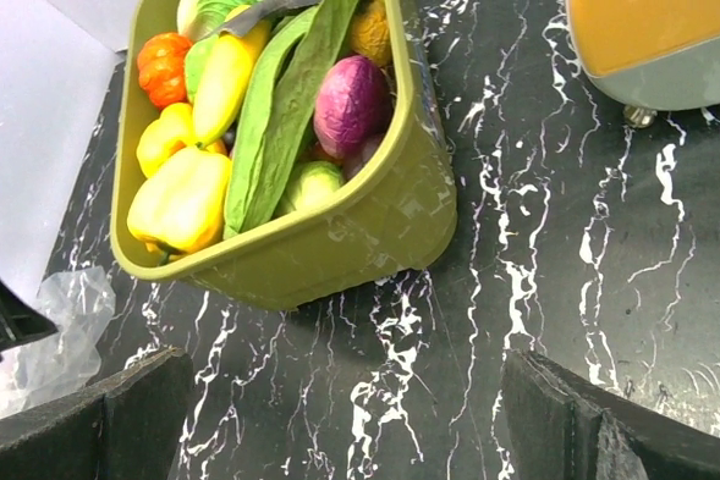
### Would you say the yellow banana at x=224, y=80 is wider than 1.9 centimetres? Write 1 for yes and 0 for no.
1

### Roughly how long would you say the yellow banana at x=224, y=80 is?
around 9.0 centimetres

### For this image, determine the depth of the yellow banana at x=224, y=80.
40.9 centimetres, roughly.

